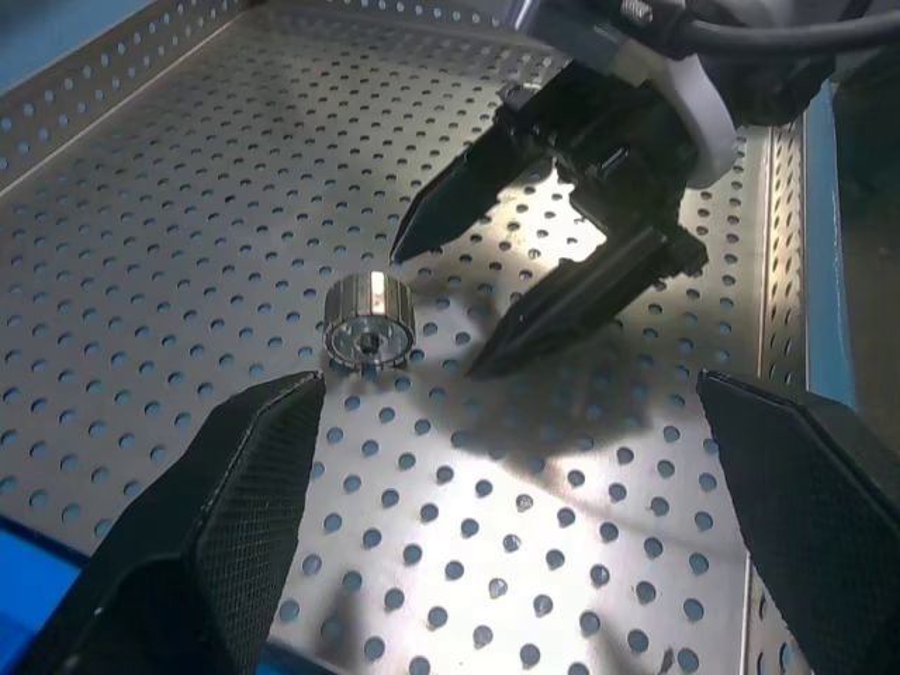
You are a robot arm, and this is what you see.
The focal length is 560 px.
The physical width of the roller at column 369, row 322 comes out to 1.3 inches.
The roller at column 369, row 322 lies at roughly 8.2 inches from the camera.
